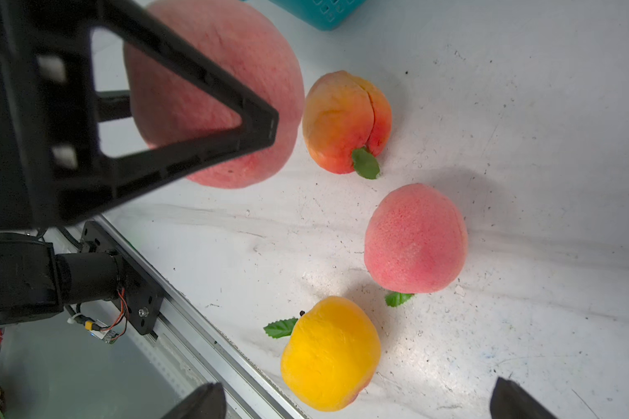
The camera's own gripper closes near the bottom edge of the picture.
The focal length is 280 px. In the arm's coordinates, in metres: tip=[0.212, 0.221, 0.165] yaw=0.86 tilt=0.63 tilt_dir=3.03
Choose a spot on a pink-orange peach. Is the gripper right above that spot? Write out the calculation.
Pink-orange peach: at (417, 235)
Spot straight below the gripper: (425, 314)
Error right in the picture ≈ 0.006 m, ignoring height (the point only appears left of the landing spot because of the viewpoint)
Error up in the picture ≈ 0.056 m
Picture right, in the arm's axes = (cos(yaw), sin(yaw)) = (cos(0.86), sin(0.86)) = (0.652, 0.758)
Picture up, in the arm's axes = (-sin(yaw), cos(yaw)) = (-0.758, 0.652)
Move = error right × picture right + error up × picture up = 0.006 × (0.652, 0.758) + 0.056 × (-0.758, 0.652) = (-0.039, 0.041) m
New position = tip + move = (0.212, 0.221) + (-0.039, 0.041) = (0.173, 0.262) m
Length of the move = √((-0.039)² + 0.041²) = 0.057 m
Lined up (within 0.02 m)? 0.057 ≥ 0.02, so no
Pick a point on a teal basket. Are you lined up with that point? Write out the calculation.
Teal basket: at (323, 10)
Spot straight below the gripper: (425, 314)
Error right in the picture ≈ -0.077 m
Error up in the picture ≈ 0.238 m
Picture right, in the arm's axes = (cos(yaw), sin(yaw)) = (cos(0.86), sin(0.86)) = (0.652, 0.758)
Picture up, in the arm's axes = (-sin(yaw), cos(yaw)) = (-0.758, 0.652)
Move = error right × picture right + error up × picture up = -0.077 × (0.652, 0.758) + 0.238 × (-0.758, 0.652) = (-0.231, 0.097) m
New position = tip + move = (0.212, 0.221) + (-0.231, 0.097) = (-0.019, 0.318) m
Length of the move = √((-0.231)² + 0.097²) = 0.251 m
Lined up (within 0.02 m)? 0.251 ≥ 0.02, so no
